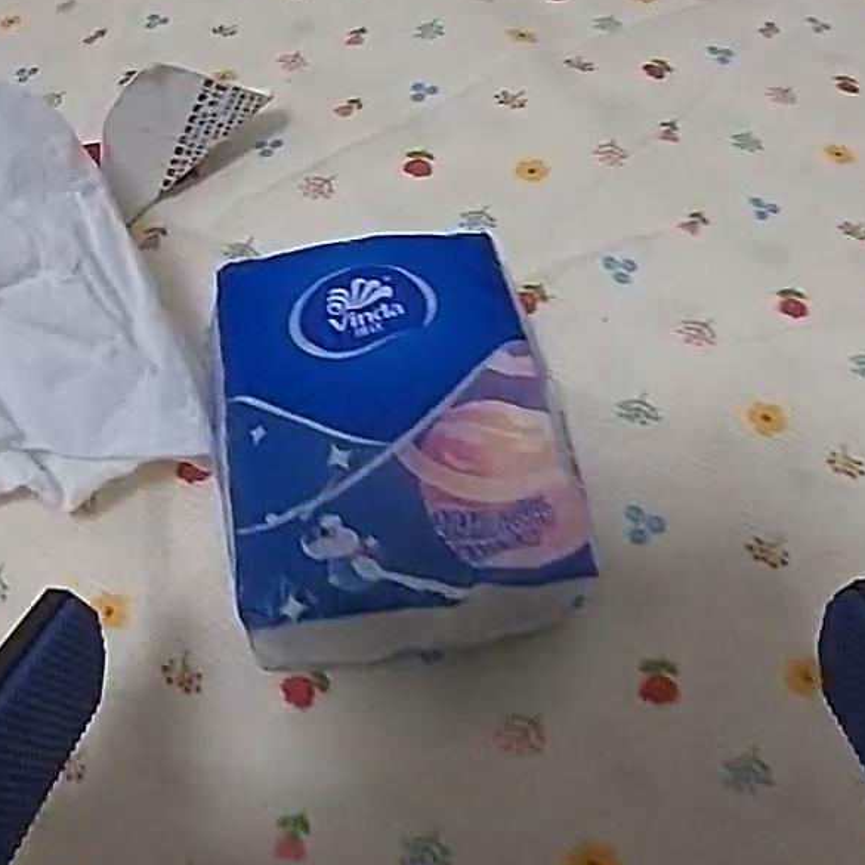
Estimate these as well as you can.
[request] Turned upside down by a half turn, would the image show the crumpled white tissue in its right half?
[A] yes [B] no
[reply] A
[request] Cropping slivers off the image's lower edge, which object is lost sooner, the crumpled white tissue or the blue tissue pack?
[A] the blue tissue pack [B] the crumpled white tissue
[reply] A
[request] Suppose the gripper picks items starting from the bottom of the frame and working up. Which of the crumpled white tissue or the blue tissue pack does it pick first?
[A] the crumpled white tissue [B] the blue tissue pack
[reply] B
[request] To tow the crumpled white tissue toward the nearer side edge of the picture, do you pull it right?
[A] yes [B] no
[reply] B
